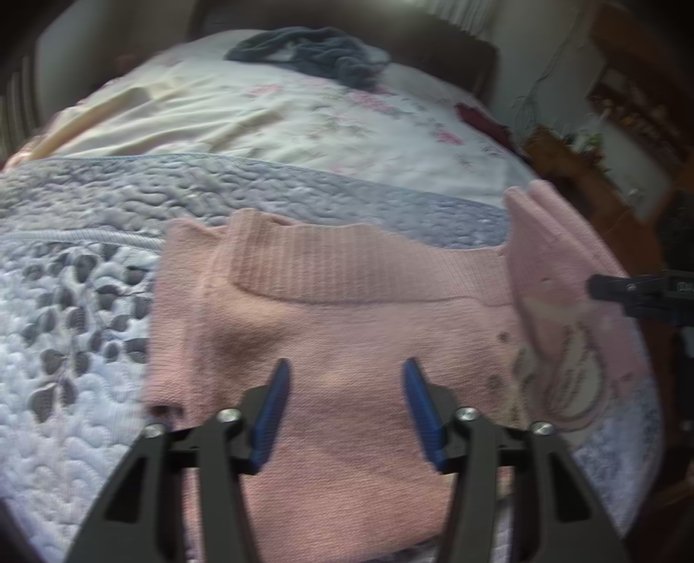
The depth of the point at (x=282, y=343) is 172 millimeters.
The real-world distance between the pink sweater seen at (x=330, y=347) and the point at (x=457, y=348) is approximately 99 millimeters.
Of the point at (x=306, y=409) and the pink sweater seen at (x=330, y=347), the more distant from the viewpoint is the pink sweater seen at (x=330, y=347).
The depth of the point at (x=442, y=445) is 69 millimeters.
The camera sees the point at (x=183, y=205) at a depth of 225 millimeters.
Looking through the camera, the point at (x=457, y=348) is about 193 millimeters away.
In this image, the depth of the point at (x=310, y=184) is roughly 318 millimeters.
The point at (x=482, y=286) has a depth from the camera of 253 millimeters.
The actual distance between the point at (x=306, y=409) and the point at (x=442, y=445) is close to 104 millimeters.
